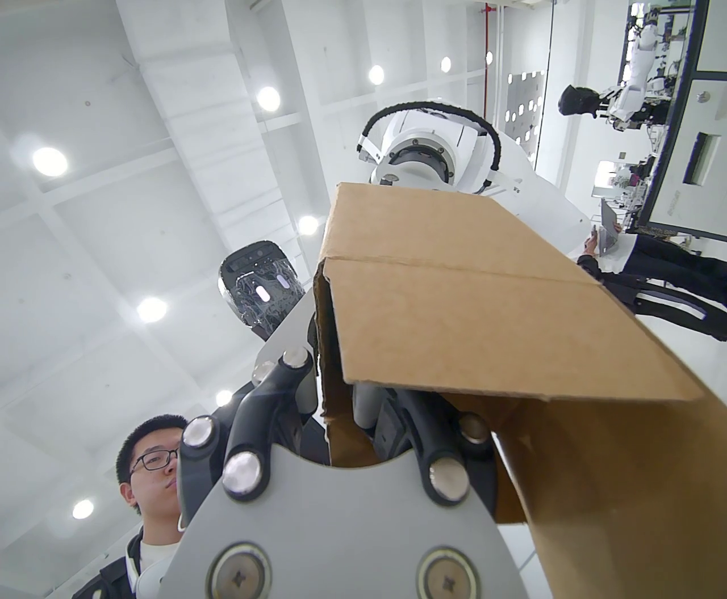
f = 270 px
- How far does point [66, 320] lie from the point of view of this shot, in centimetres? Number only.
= 254.6
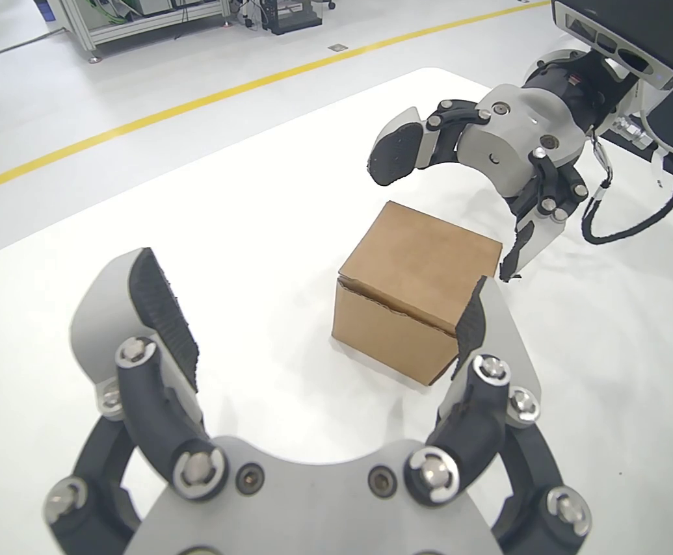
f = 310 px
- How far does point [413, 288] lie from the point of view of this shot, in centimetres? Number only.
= 18.0
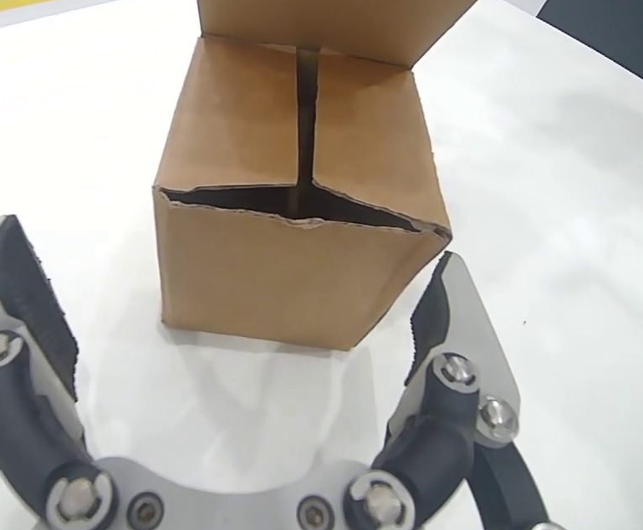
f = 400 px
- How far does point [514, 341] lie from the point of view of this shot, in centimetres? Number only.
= 20.4
